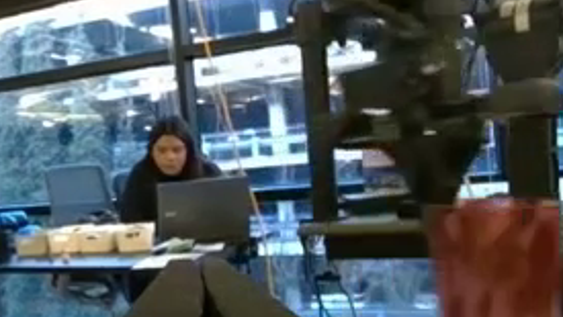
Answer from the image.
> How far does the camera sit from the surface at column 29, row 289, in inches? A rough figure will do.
Somewhere near 144 inches.
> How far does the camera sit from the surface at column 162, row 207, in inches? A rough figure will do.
Somewhere near 98 inches.
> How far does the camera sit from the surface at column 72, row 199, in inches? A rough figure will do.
Somewhere near 127 inches.
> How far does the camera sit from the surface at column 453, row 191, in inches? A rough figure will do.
Somewhere near 21 inches.
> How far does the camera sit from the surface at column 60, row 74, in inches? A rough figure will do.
Somewhere near 149 inches.
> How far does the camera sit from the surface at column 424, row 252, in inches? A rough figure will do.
Somewhere near 46 inches.
